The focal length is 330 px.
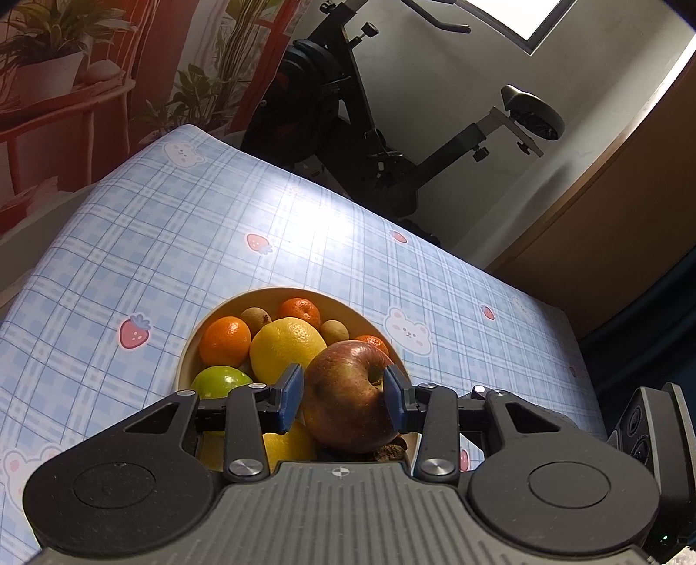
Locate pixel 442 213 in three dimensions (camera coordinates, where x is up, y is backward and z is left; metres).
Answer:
(0.349, -1.304, -0.425)

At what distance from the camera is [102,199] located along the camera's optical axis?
255mm

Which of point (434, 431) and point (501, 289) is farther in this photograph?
point (501, 289)

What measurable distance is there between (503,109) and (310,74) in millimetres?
701

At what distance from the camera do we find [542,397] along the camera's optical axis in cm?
41.0

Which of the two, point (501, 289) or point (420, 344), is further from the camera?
point (501, 289)

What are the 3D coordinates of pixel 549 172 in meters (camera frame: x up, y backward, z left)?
(0.369, -0.780, -0.621)

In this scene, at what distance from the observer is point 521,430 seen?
77 millimetres

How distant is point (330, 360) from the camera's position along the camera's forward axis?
162mm

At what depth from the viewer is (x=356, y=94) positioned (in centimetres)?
88.3

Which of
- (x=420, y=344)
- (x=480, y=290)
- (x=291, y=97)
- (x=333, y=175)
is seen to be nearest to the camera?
(x=420, y=344)

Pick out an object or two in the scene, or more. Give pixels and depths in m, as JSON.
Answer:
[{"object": "red apple", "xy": [348, 397], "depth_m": 0.147}, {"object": "exercise bike", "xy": [367, 118], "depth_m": 0.914}, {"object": "blue plaid cloth", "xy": [131, 269], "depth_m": 0.236}, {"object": "beige bowl", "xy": [192, 352], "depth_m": 0.204}]

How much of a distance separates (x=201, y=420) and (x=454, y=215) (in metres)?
1.358

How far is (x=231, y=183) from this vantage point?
358 mm

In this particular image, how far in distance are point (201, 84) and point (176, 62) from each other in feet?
0.398

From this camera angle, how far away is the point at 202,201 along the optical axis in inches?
12.55

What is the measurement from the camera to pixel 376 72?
1046mm

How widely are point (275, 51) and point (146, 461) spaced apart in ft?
3.409
